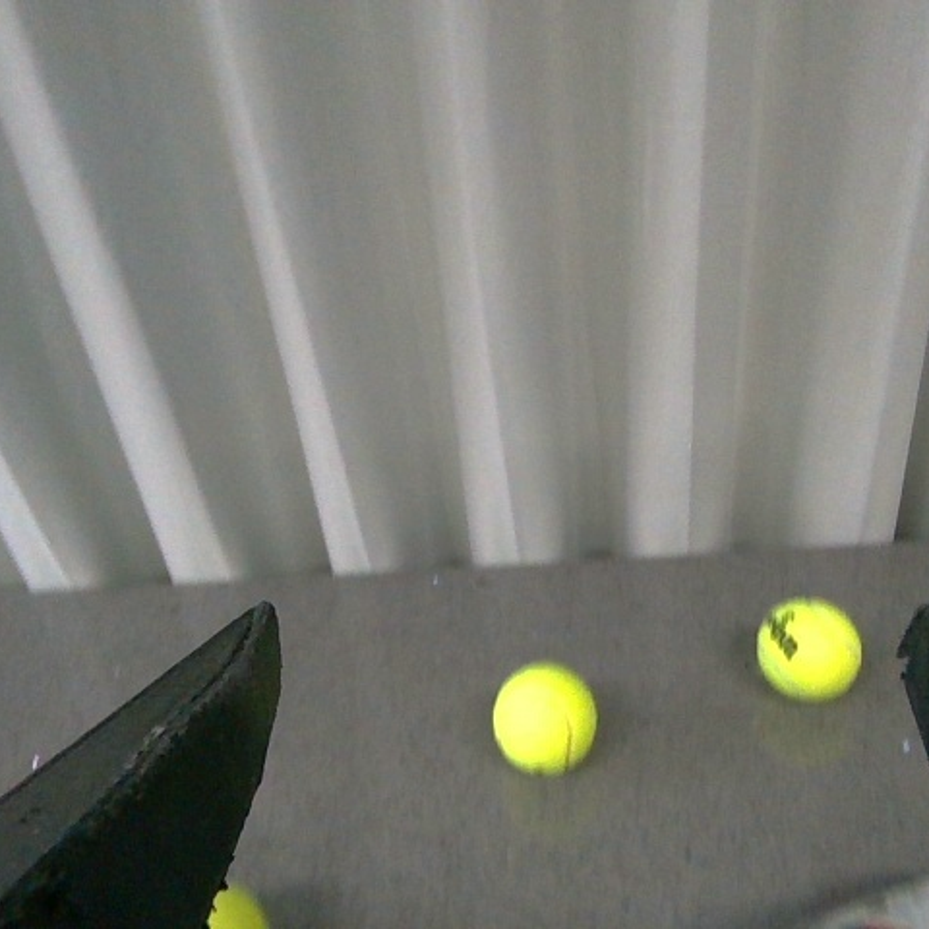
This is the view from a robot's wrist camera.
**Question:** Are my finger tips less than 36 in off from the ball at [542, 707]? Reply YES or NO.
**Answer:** YES.

